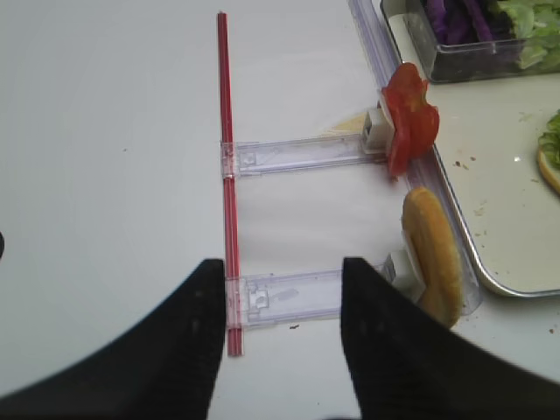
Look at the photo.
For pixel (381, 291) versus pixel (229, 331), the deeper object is pixel (229, 331).
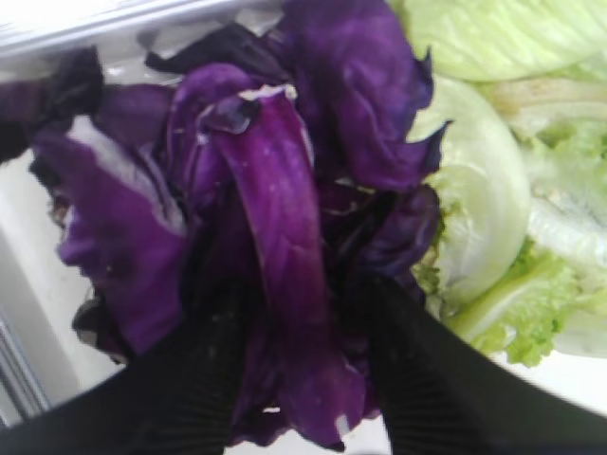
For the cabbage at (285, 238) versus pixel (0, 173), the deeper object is pixel (0, 173).
